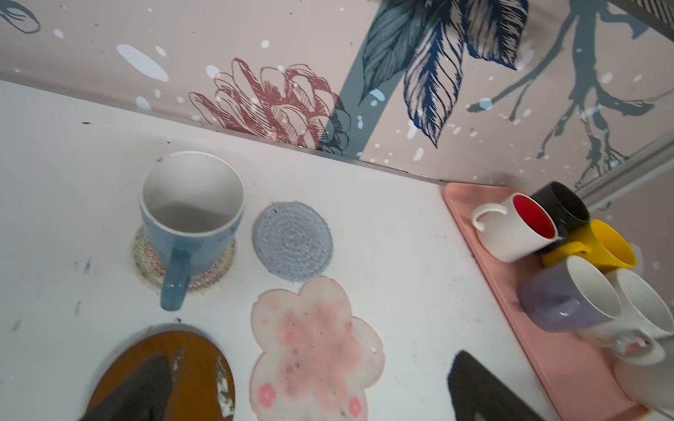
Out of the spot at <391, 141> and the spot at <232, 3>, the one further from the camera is the spot at <391, 141>.
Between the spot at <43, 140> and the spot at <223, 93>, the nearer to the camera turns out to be the spot at <43, 140>.
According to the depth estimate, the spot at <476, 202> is 0.607 m from the camera.
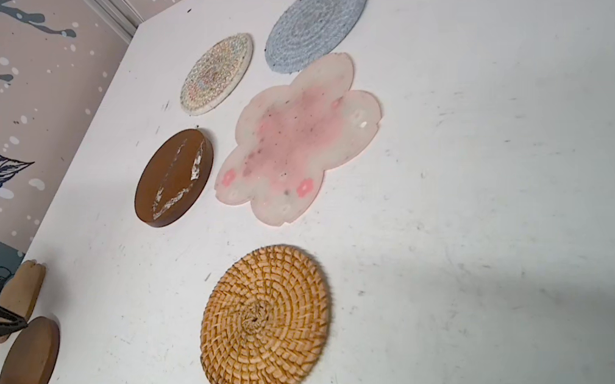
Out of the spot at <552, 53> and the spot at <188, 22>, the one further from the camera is the spot at <188, 22>.
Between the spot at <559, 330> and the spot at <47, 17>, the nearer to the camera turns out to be the spot at <559, 330>.
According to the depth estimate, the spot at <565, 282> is 0.212 m from the camera.
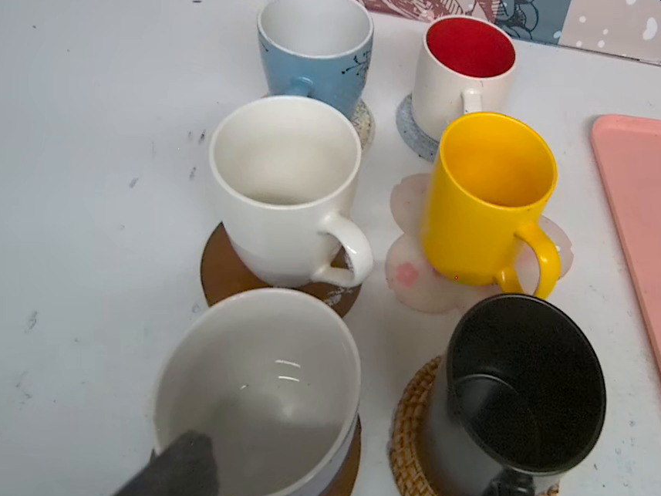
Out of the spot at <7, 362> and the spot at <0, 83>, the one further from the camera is the spot at <0, 83>.
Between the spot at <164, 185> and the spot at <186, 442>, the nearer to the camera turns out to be the spot at <186, 442>.
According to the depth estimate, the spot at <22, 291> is 0.391 m from the camera.
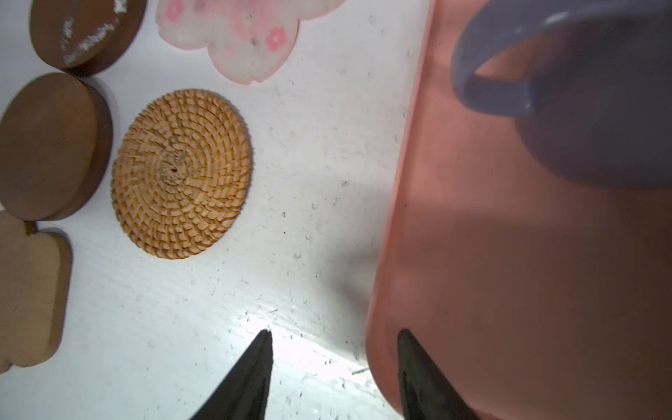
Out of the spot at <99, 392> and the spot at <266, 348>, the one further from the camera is the spot at <99, 392>.
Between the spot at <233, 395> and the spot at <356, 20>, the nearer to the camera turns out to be the spot at <233, 395>.
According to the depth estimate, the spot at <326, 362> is 0.130 m from the camera.
